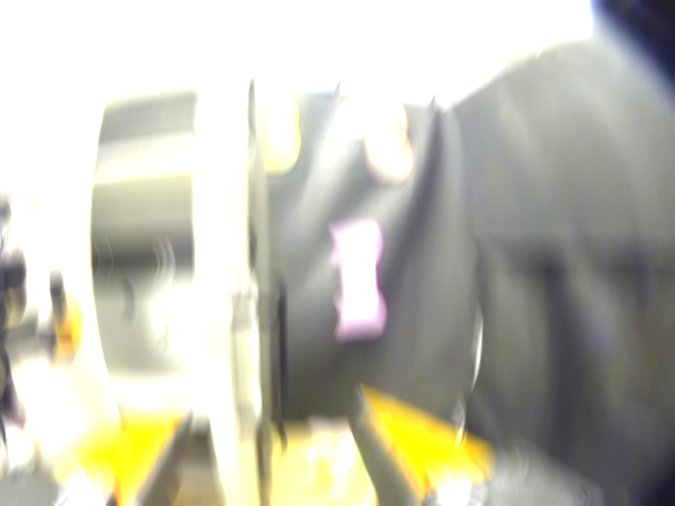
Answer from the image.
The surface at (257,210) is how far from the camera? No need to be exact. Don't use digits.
Thirty-nine centimetres.
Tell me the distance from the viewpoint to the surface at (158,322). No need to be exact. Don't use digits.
Sixty-eight centimetres.
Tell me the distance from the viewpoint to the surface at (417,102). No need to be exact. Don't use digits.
One hundred twelve centimetres.
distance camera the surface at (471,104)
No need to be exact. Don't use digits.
One hundred three centimetres.
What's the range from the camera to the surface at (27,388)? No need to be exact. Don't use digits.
Thirty centimetres.
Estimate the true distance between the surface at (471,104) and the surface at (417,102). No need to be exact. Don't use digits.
Twenty-three centimetres.
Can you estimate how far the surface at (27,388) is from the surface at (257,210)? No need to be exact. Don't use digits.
Fifty-eight centimetres.
